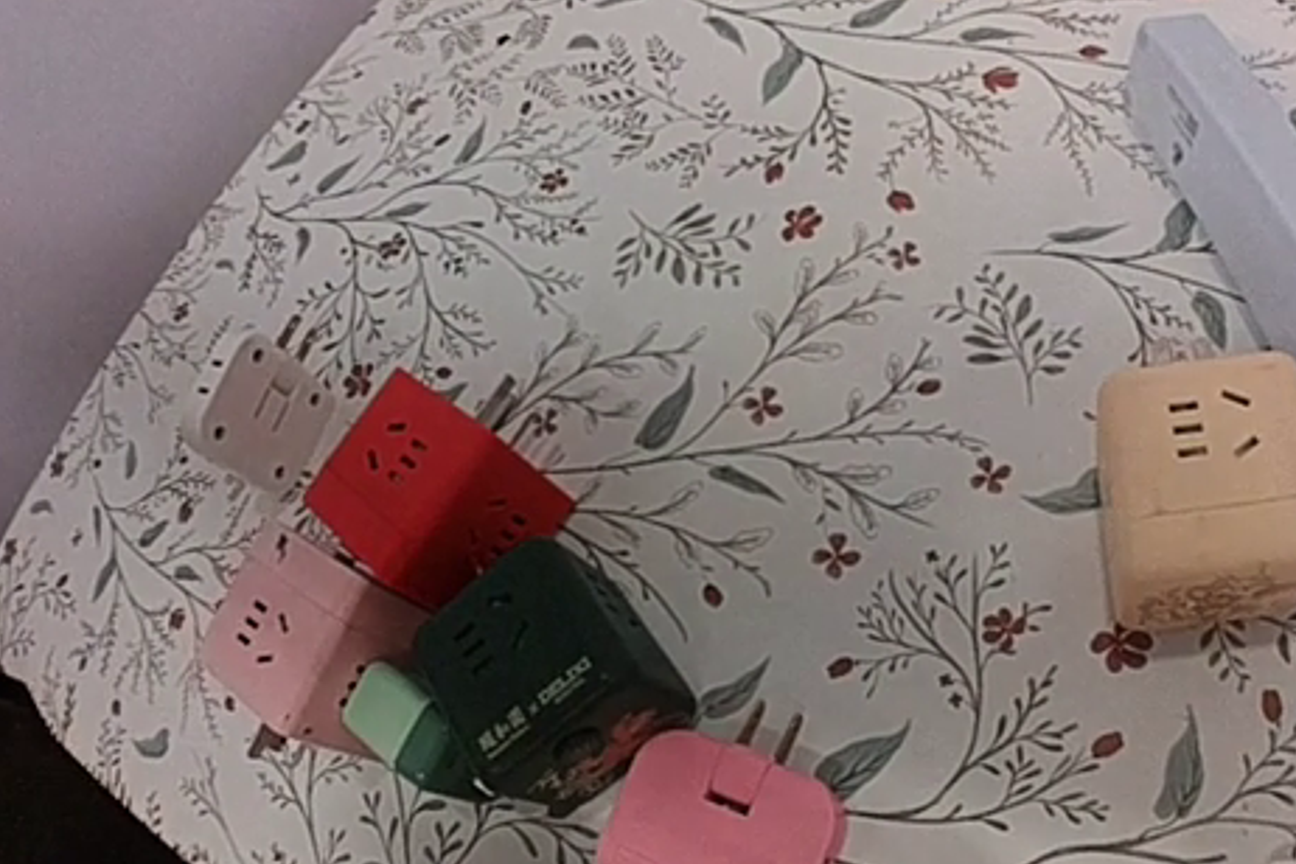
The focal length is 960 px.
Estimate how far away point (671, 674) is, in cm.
27.7
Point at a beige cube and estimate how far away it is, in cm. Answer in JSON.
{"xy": [1216, 486], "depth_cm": 21.1}
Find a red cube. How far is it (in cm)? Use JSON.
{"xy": [424, 489], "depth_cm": 28.9}
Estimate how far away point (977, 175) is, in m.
0.35
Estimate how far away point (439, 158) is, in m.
0.46
